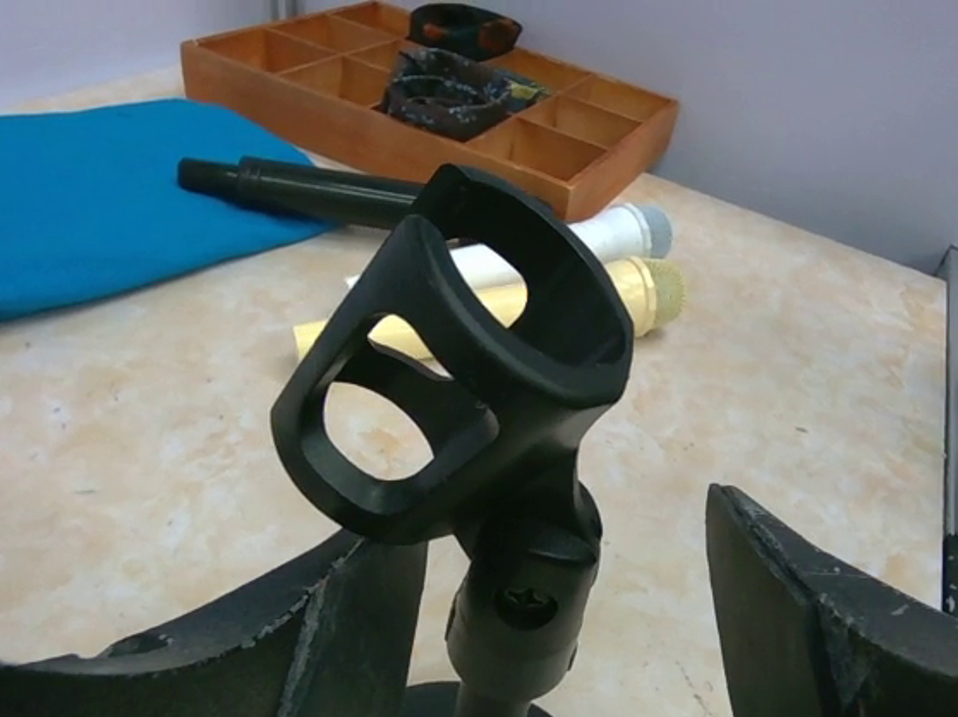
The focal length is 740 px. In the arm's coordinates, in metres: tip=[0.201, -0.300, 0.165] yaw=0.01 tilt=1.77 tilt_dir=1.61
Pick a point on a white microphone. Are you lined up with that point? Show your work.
White microphone: pixel (630, 230)
Spot straight below the gripper: below the image
Offset right in the image ≈ 0.060 m
Offset up in the image ≈ 0.357 m
Image right, in the arm's axes = (cos(yaw), sin(yaw)) = (cos(0.01), sin(0.01)) = (1.000, 0.010)
Image up, in the arm's axes = (-sin(yaw), cos(yaw)) = (-0.010, 1.000)
Move = offset right * image right + offset up * image up = 0.060 * (1.000, 0.010) + 0.357 * (-0.010, 1.000) = (0.056, 0.358) m
New position = tip + move = (0.201, -0.300) + (0.056, 0.358) = (0.257, 0.058) m
Distance to move = sqrt(0.056^2 + 0.358^2) = 0.362 m
Lined up (within 0.02 m)? 0.362 >= 0.02, so no
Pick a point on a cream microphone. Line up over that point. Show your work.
Cream microphone: pixel (646, 278)
Spot straight below the gripper: below the image
Offset right in the image ≈ 0.064 m
Offset up in the image ≈ 0.292 m
Image right, in the arm's axes = (cos(yaw), sin(yaw)) = (cos(0.01), sin(0.01)) = (1.000, 0.010)
Image up, in the arm's axes = (-sin(yaw), cos(yaw)) = (-0.010, 1.000)
Move = offset right * image right + offset up * image up = 0.064 * (1.000, 0.010) + 0.292 * (-0.010, 1.000) = (0.061, 0.293) m
New position = tip + move = (0.201, -0.300) + (0.061, 0.293) = (0.262, -0.007) m
Distance to move = sqrt(0.061^2 + 0.293^2) = 0.299 m
Already lined up (within 0.02 m)? 0.299 >= 0.02, so no
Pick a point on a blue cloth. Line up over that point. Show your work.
Blue cloth: pixel (19, 213)
Spot straight below the gripper: below the image
Offset right in the image ≈ -0.291 m
Offset up in the image ≈ 0.284 m
Image right, in the arm's axes = (cos(yaw), sin(yaw)) = (cos(0.01), sin(0.01)) = (1.000, 0.010)
Image up, in the arm's axes = (-sin(yaw), cos(yaw)) = (-0.010, 1.000)
Move = offset right * image right + offset up * image up = -0.291 * (1.000, 0.010) + 0.284 * (-0.010, 1.000) = (-0.294, 0.281) m
New position = tip + move = (0.201, -0.300) + (-0.294, 0.281) = (-0.093, -0.019) m
Distance to move = sqrt((-0.294)^2 + 0.281^2) = 0.407 m
Already lined up (within 0.02 m)? 0.407 >= 0.02, so no
